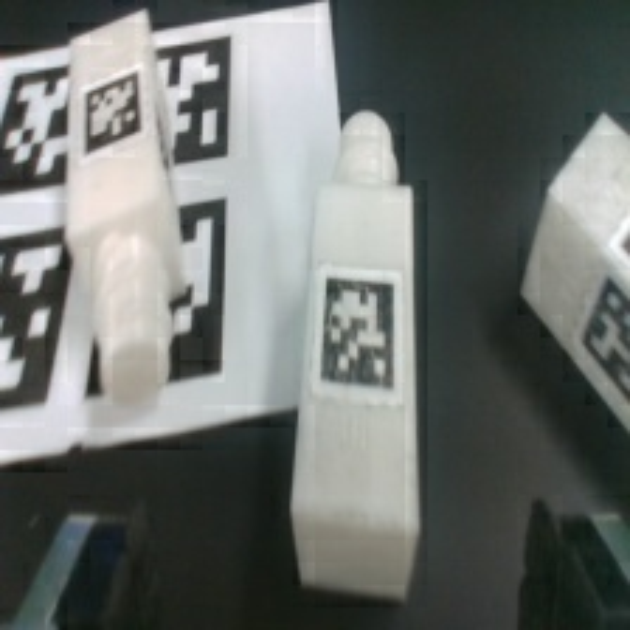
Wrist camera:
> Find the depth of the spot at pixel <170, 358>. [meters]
0.16 meters
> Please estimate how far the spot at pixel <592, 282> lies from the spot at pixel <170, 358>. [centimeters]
14 centimeters
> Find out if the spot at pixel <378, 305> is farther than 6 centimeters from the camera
yes
